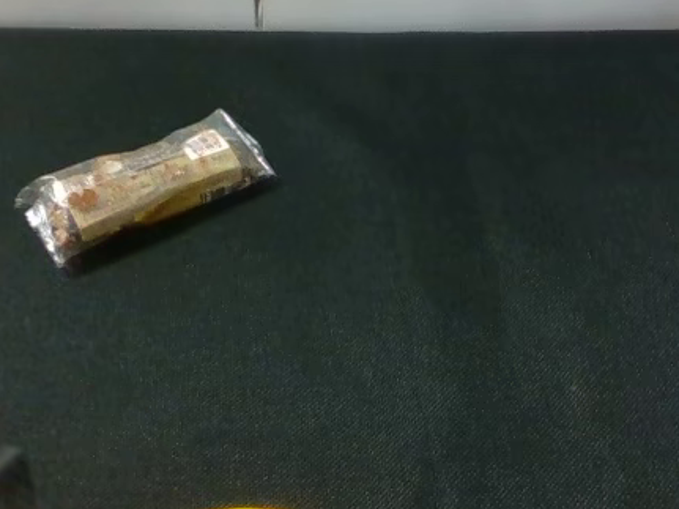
Camera-to-surface at (62, 278) range? In cm, please.
=> 50.8 centimeters
Camera-to-surface at (526, 304) range? In cm, please.
=> 49.9 centimeters
Camera-to-surface at (326, 304) range? In cm, please.
=> 49.8 centimeters
Camera-to-surface at (2, 279) range? In cm, please.
=> 50.7 centimeters
Camera-to-surface at (295, 453) range? In cm, please.
=> 43.6 centimeters
Camera-to-surface at (84, 178) range? In cm, please.
=> 51.1 centimeters
